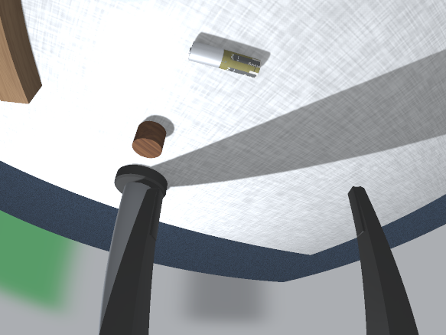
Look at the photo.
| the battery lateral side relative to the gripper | left |
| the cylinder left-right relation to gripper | left |
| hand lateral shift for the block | left: 23.7 cm |
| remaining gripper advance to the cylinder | 12.3 cm |
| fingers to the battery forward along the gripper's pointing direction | 13.4 cm |
